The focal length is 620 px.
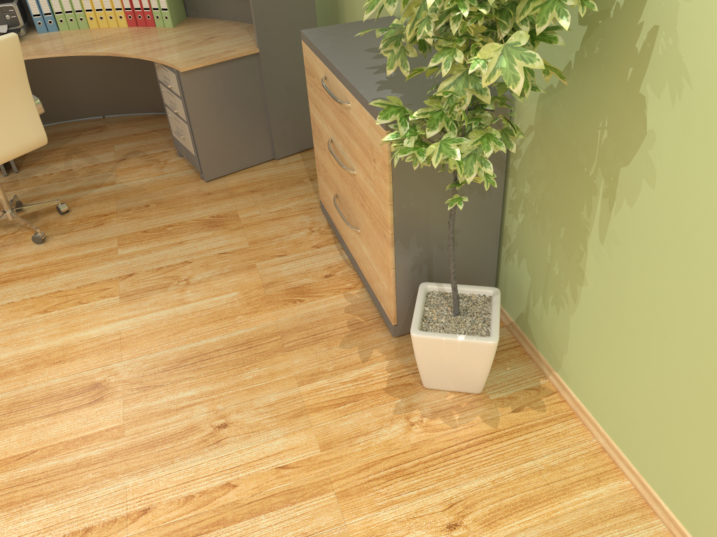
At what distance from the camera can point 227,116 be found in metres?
3.66

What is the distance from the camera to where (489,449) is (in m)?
2.12

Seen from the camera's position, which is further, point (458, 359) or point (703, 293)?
point (458, 359)

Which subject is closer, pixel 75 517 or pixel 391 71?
pixel 391 71

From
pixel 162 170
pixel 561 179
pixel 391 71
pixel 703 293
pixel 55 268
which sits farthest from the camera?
pixel 162 170

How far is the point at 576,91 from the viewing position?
1.80 metres

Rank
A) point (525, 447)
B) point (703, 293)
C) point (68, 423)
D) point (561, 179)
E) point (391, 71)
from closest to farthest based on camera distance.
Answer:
point (703, 293)
point (391, 71)
point (561, 179)
point (525, 447)
point (68, 423)

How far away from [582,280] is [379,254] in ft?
2.61

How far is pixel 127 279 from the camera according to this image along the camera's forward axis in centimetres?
304

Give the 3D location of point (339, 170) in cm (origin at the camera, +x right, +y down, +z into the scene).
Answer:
(-8, -44, 278)

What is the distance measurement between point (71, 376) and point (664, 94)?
2336mm

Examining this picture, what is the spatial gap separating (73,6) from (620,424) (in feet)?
13.2

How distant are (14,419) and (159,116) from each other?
9.51ft

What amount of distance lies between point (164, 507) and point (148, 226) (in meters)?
1.80

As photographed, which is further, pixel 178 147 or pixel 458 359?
pixel 178 147

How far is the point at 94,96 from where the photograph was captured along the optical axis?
4.64 meters

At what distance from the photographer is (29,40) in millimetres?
3974

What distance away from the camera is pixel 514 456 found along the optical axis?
6.87 feet

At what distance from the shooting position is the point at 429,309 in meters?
2.28

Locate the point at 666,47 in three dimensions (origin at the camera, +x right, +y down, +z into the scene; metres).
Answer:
(0.72, -0.51, 1.44)

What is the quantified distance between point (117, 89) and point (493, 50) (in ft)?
12.9

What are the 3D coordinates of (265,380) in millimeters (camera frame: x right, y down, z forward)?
(-368, 443, 2445)

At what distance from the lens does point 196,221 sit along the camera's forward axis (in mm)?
3439
